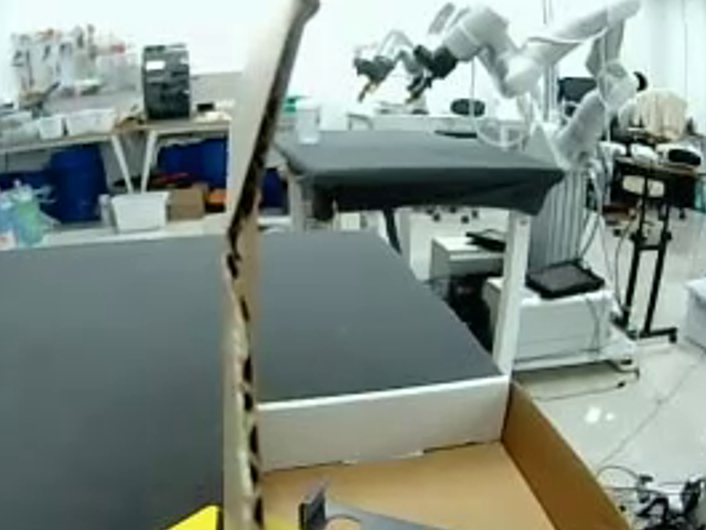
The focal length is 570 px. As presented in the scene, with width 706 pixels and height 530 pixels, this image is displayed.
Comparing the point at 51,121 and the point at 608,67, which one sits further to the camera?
the point at 51,121

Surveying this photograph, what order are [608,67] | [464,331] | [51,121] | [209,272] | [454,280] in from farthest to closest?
[51,121]
[454,280]
[608,67]
[209,272]
[464,331]

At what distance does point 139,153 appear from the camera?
14.075 feet

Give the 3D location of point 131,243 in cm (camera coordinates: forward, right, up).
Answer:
(69.3, -28.6, 3.1)

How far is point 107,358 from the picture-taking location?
381mm

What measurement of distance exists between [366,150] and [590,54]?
2.636 ft

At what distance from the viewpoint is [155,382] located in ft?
1.15

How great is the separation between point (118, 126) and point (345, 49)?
203.8 centimetres

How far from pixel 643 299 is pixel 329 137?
165.3cm

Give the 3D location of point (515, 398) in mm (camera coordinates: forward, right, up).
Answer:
(280, 87, -67)

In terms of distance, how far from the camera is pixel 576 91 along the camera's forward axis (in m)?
1.96

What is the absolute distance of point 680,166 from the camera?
1834 mm

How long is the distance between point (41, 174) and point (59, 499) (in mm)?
4678

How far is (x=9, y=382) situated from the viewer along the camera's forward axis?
0.34 meters

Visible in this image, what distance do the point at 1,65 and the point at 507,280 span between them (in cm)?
478.2

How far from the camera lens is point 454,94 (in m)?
4.46

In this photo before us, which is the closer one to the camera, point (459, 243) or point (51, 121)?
point (459, 243)

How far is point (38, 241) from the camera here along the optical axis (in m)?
3.64

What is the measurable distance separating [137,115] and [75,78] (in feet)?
2.72

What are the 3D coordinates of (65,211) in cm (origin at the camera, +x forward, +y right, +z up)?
(415.6, -232.2, 47.2)

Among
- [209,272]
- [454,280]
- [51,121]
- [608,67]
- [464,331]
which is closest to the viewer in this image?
[464,331]

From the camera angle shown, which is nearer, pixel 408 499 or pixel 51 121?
pixel 408 499

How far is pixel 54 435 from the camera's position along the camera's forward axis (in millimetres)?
283
